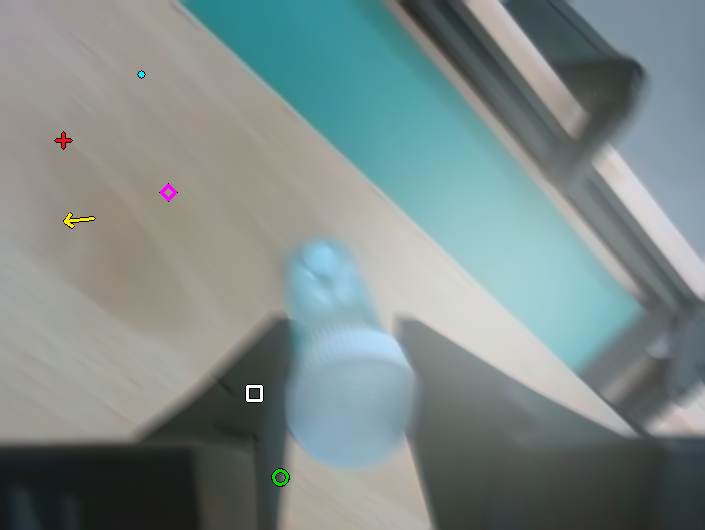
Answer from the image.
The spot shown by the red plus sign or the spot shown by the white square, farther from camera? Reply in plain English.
The spot shown by the red plus sign lies farther out.
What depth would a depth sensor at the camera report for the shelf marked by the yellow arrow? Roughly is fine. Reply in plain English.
It's about 129 mm away.
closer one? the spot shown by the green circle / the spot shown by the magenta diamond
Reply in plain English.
I'd say the spot shown by the green circle.
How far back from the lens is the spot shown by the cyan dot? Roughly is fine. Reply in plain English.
The spot shown by the cyan dot sits about 123 mm away.
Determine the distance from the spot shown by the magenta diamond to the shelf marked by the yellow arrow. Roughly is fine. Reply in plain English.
I get 30 mm.
